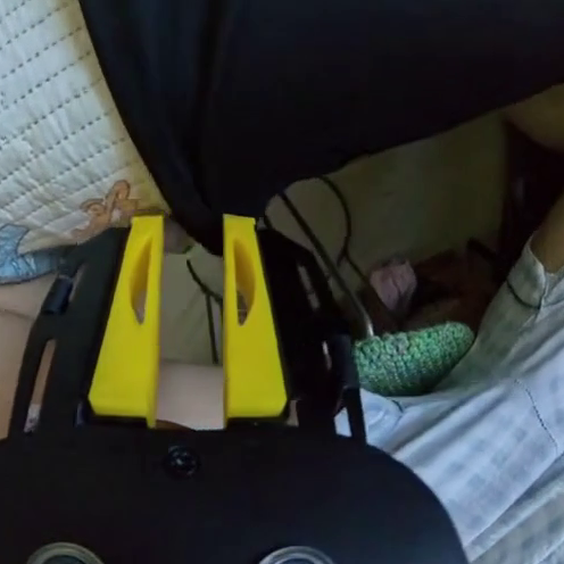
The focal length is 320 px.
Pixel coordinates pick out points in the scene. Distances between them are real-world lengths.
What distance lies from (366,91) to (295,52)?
0.173ft

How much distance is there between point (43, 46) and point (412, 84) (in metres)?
0.217

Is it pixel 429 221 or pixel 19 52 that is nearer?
pixel 19 52

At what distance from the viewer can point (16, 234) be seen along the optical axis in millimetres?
159

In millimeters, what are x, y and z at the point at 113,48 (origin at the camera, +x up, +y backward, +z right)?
(104, -102, -71)

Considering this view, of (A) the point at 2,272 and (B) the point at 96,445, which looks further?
(A) the point at 2,272

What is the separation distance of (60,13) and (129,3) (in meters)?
0.039

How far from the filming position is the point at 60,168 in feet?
0.441

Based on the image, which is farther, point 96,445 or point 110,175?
point 110,175

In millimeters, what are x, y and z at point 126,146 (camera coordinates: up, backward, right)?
(68, -138, -77)

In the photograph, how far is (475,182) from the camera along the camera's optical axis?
3.045 ft

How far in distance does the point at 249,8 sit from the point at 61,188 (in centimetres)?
14.2

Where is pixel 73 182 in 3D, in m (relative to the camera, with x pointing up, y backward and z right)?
(0.052, -0.143, -0.113)

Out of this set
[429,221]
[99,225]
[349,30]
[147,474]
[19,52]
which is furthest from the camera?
[429,221]

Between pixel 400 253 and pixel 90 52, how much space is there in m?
1.019

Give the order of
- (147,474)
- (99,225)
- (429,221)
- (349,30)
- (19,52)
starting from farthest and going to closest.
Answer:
(429,221) > (99,225) > (349,30) > (19,52) > (147,474)

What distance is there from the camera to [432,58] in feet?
0.540

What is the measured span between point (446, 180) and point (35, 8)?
1049mm

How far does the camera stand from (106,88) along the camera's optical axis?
117 millimetres

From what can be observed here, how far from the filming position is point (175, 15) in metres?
0.107

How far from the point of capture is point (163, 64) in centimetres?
11.9

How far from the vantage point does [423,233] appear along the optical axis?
992 mm

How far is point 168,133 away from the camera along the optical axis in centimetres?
14.3
